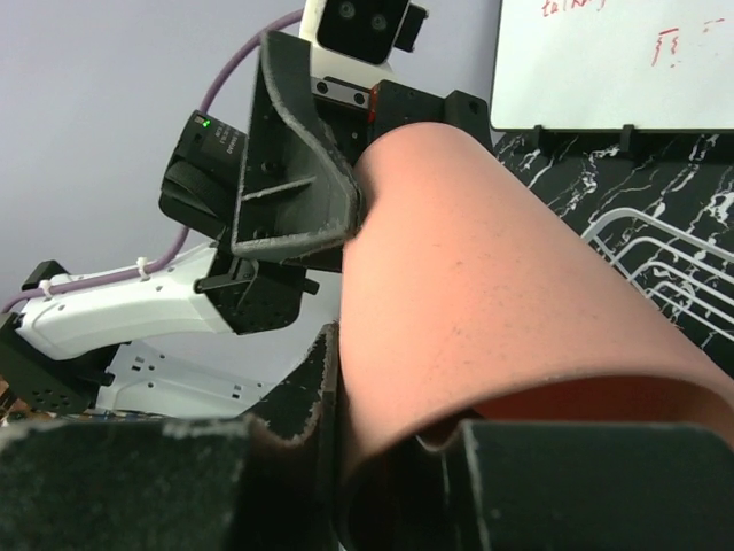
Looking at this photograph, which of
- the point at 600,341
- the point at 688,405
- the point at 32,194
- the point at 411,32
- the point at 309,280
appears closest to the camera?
the point at 600,341

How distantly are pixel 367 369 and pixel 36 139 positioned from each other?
0.72 meters

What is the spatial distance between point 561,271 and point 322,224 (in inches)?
3.17

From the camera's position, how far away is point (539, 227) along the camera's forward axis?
0.10m

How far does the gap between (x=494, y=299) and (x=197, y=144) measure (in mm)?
223

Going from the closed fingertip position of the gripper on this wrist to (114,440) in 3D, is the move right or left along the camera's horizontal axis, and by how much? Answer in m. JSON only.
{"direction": "left", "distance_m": 0.017}

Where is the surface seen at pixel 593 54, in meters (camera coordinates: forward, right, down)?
(0.559, 0.279, -0.284)

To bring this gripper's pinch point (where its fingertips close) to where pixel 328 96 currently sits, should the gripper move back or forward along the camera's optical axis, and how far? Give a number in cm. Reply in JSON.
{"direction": "forward", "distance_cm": 6.6}

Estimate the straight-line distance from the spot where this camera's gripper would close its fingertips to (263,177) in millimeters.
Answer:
85

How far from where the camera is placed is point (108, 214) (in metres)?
0.66

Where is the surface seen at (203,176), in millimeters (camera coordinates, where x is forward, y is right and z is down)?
(262, -98, -61)

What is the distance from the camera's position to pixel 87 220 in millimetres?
658

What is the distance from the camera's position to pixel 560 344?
0.07 m

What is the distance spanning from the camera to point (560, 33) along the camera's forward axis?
602 millimetres

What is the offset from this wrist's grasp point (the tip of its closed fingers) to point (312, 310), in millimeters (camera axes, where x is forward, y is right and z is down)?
(696, -109, 37)

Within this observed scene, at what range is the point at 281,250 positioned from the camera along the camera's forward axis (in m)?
0.16

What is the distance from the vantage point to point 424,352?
7.9 cm

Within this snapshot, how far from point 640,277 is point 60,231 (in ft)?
2.50

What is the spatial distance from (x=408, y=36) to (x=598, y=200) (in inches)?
15.66

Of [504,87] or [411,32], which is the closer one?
[411,32]

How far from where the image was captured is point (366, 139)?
229mm

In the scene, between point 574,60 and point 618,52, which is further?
point 574,60

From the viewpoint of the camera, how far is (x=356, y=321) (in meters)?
0.10

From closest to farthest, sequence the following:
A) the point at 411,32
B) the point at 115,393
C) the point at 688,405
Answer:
the point at 688,405 < the point at 411,32 < the point at 115,393

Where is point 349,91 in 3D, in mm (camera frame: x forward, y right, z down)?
(222, -11, -94)

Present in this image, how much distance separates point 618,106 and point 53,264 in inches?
24.82
